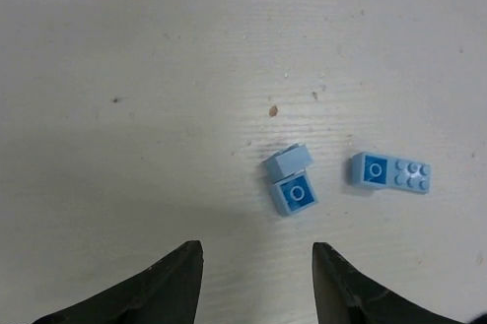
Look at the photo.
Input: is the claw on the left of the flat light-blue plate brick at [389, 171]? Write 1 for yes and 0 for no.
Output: 1
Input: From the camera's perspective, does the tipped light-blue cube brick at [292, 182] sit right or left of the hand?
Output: Right
